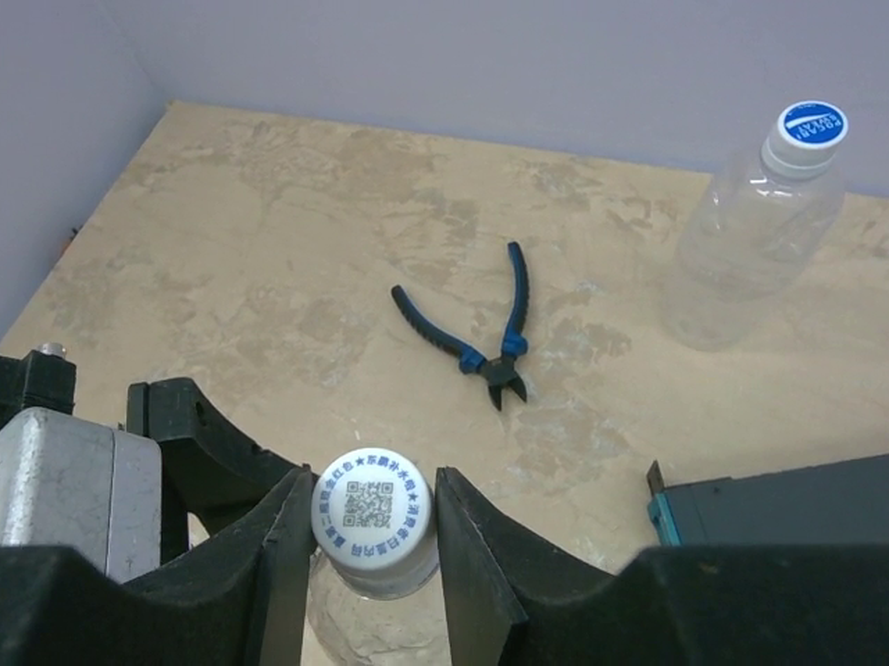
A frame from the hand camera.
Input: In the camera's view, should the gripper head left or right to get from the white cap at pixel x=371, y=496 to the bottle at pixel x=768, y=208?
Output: Right.
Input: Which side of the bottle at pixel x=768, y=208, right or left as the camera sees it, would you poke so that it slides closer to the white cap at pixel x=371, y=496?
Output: Right.
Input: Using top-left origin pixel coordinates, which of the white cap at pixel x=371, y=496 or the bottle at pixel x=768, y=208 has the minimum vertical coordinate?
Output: The bottle.
